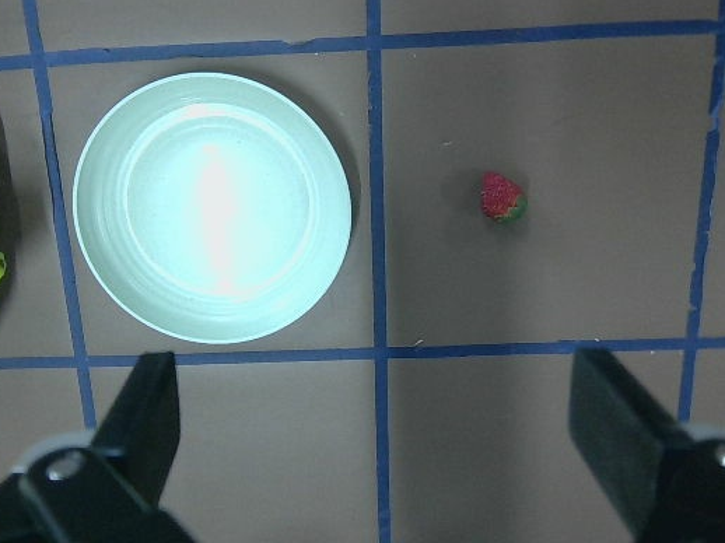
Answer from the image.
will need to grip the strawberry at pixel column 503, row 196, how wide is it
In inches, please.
Something like 1.1 in.
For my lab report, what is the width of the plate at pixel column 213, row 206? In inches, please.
Maybe 7.7 in.
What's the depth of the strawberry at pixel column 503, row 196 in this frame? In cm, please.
Approximately 45.2 cm.
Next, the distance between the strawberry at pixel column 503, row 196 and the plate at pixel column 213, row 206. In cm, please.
Around 20.6 cm, point to point.
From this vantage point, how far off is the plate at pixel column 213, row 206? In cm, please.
Around 47.9 cm.
